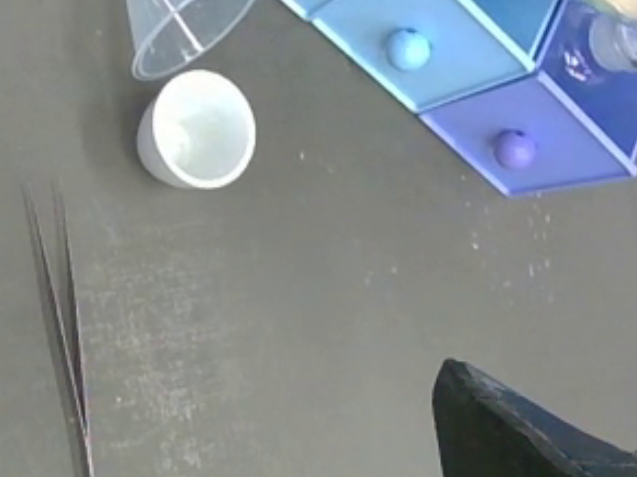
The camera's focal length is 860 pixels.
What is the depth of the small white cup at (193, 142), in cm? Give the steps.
Real size ≈ 4.9 cm
Endpoints: (172, 186), (226, 79)
Size in pixels = √((226 - 172)² + (186 - 79)²) = 120 px
Distance = focal length · real size / size in pixels = 860 · 4.9 / 120 = 35.1 cm
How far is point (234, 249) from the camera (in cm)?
37.8
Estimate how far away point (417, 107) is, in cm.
42.3
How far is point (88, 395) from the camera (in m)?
0.343
